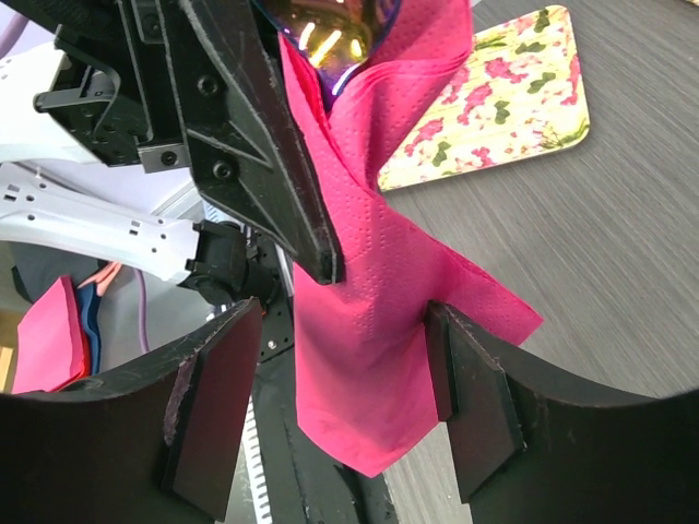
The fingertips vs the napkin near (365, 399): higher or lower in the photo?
Higher.
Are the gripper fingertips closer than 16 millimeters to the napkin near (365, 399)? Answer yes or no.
No.
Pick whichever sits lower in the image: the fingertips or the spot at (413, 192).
The fingertips.
